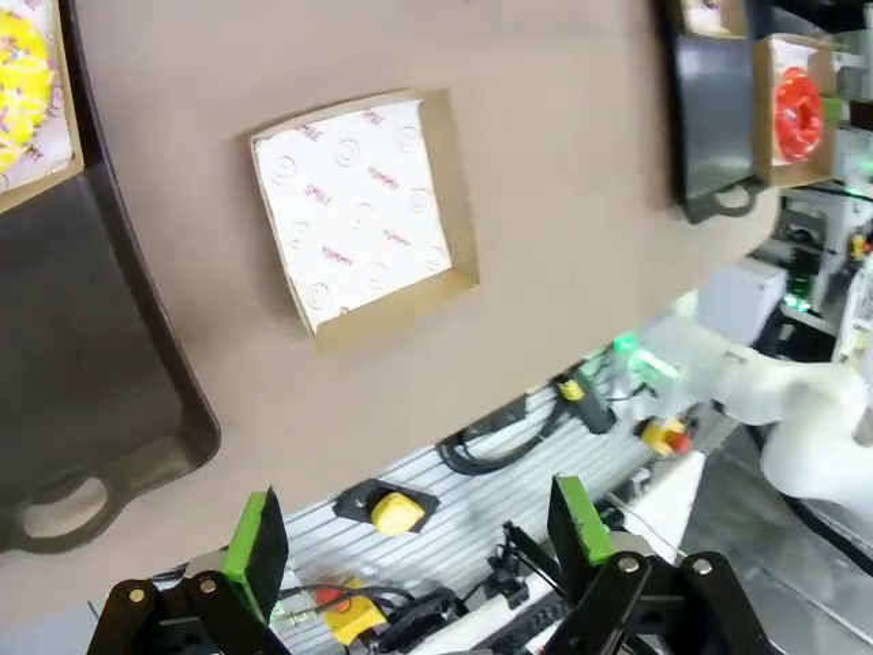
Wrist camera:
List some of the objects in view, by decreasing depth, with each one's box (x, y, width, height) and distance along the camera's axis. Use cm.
yellow emergency stop button: [641, 419, 51, 37]; 89.4 cm
yellow emergency stop button: [370, 491, 56, 45]; 60.9 cm
yellow emergency stop button: [316, 580, 70, 65]; 59.8 cm
black tray: [655, 0, 112, 224]; 43.8 cm
cardboard box: [753, 34, 85, 154]; 36.0 cm
red donut: [775, 67, 49, 95]; 33.5 cm
cardboard box: [251, 90, 228, 263]; 32.0 cm
black tray: [0, 0, 220, 553]; 26.3 cm
cardboard box: [0, 3, 85, 210]; 18.3 cm

